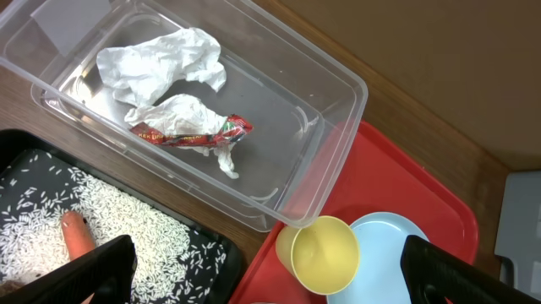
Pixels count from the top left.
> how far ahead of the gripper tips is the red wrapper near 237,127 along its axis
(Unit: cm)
21.4
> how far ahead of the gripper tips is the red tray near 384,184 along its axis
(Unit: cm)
28.2
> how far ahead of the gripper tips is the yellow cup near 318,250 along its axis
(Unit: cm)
17.0
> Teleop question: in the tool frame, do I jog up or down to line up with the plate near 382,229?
down
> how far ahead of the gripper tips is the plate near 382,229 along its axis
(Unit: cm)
23.6
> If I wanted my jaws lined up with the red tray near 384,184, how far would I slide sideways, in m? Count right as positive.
0.173
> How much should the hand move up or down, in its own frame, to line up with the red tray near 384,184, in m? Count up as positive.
-0.154
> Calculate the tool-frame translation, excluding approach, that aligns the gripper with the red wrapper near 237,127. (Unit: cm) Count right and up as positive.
[-3.6, -3.6]
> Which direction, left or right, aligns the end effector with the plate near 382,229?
right
